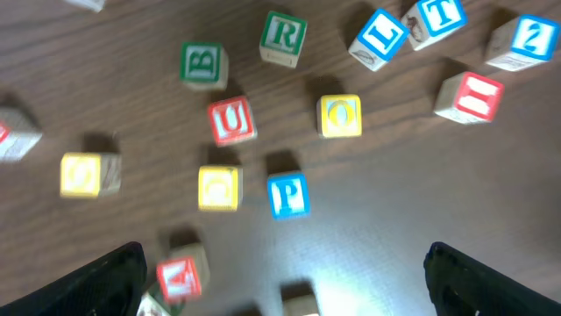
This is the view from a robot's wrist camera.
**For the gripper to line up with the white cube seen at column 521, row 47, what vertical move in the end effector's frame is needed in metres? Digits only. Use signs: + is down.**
-0.053

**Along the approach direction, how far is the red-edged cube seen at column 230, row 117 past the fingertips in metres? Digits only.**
0.133

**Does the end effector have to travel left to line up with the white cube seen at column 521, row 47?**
No.

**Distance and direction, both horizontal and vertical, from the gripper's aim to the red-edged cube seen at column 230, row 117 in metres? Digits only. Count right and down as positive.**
-0.038, -0.006

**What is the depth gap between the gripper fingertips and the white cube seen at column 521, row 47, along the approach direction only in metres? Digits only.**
0.158

